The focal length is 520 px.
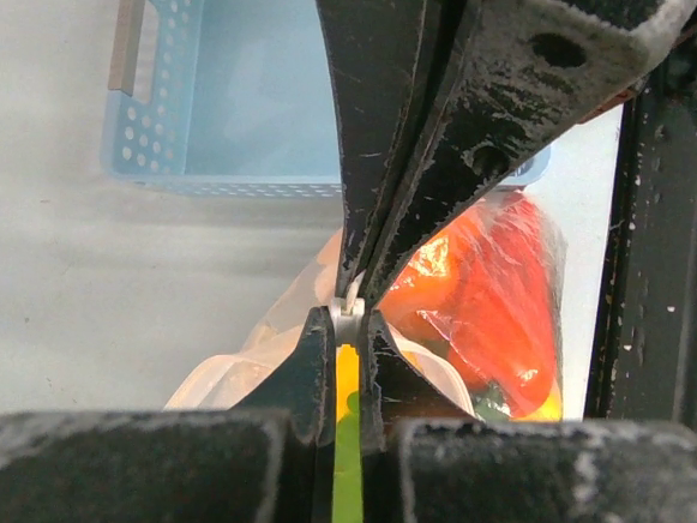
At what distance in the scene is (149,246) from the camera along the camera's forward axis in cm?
43.5

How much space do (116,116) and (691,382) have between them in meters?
0.426

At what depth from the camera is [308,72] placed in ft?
1.385

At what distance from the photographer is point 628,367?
13.44 inches

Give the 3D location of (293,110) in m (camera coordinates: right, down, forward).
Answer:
(-0.045, -0.123, 0.420)

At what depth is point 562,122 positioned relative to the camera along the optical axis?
79 mm

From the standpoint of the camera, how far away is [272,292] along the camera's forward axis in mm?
406

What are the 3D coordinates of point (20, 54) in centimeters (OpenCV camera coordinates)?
(-31.4, -19.8, 49.4)

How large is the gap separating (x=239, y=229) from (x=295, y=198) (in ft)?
0.174

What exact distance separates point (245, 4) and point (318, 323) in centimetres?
40.1

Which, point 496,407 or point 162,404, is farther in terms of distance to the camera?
point 162,404

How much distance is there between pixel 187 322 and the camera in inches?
16.47

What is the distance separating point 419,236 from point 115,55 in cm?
33.4

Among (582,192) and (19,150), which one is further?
(19,150)

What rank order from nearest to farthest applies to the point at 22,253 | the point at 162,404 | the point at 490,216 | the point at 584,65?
the point at 584,65, the point at 490,216, the point at 162,404, the point at 22,253

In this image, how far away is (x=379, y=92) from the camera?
0.310 ft

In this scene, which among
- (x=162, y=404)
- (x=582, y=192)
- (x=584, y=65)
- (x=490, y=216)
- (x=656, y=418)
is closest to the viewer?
(x=584, y=65)

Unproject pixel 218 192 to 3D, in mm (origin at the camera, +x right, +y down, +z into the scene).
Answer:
(-101, -54, 403)

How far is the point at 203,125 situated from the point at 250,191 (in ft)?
0.317

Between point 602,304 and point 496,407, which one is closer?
point 496,407

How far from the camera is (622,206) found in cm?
35.9

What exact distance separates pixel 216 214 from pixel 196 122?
0.270 feet

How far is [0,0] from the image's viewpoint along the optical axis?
50.8 cm
